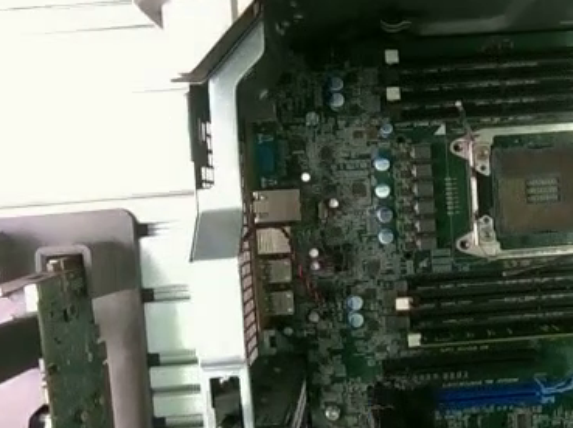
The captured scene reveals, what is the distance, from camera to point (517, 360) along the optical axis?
13.21 inches

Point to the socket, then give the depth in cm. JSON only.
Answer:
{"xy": [542, 185], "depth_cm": 33.5}

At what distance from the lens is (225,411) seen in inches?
8.15

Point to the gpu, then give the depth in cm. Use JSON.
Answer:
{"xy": [73, 390], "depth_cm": 32.3}

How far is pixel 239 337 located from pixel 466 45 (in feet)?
0.736

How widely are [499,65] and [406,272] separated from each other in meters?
0.130

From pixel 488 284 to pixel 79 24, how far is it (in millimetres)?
287

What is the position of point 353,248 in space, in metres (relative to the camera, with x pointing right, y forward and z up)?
(0.039, 0.349, -0.020)

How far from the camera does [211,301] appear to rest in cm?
20.6

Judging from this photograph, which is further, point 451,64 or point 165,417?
point 165,417

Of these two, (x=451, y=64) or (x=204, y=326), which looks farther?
(x=451, y=64)

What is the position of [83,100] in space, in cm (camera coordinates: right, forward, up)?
(-12.1, 38.6, 6.8)

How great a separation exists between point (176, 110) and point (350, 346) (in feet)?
0.572

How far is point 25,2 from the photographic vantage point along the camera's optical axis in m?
0.389

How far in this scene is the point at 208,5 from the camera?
208mm

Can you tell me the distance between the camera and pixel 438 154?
343mm

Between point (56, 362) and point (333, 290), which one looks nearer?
point (56, 362)

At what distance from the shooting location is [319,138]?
35.1 cm

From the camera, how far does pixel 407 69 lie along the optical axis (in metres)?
0.338
